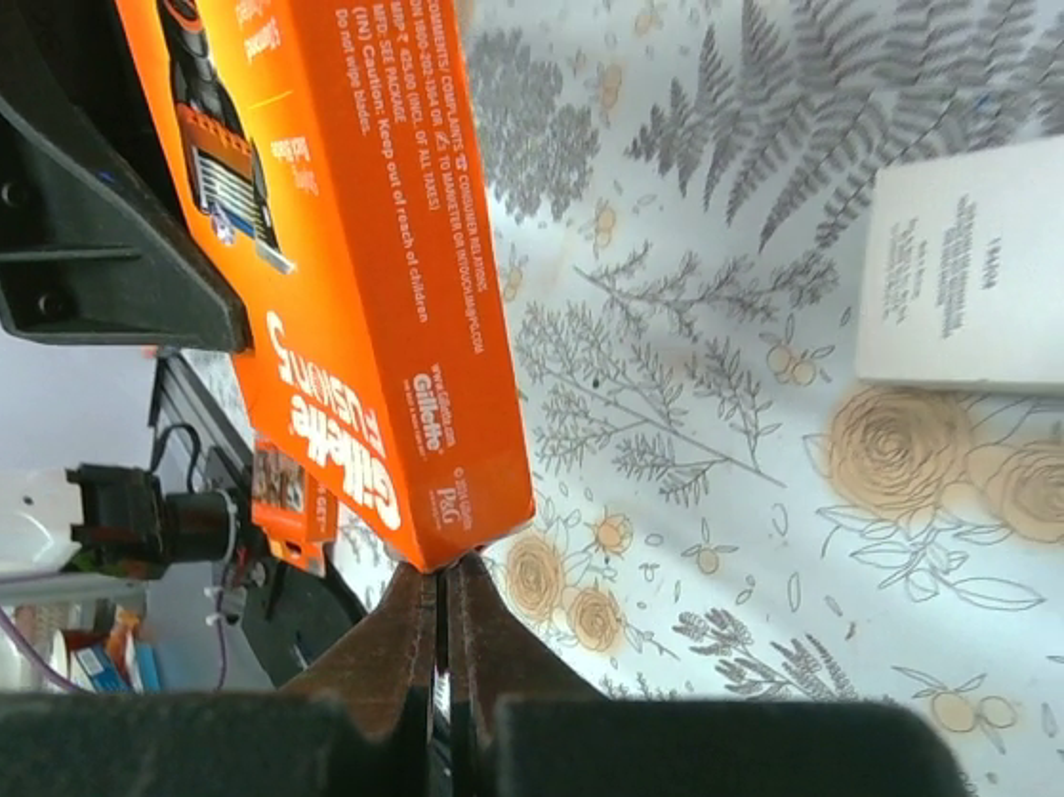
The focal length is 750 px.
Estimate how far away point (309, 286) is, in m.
0.130
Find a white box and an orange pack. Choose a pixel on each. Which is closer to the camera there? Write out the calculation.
White box: pixel (963, 258), depth ≈ 17.9 cm
Orange pack: pixel (315, 128), depth ≈ 10.2 cm
Compare the depths: 10.2 < 17.9
Closer: orange pack
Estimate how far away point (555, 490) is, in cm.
34.4
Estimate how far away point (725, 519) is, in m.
0.272
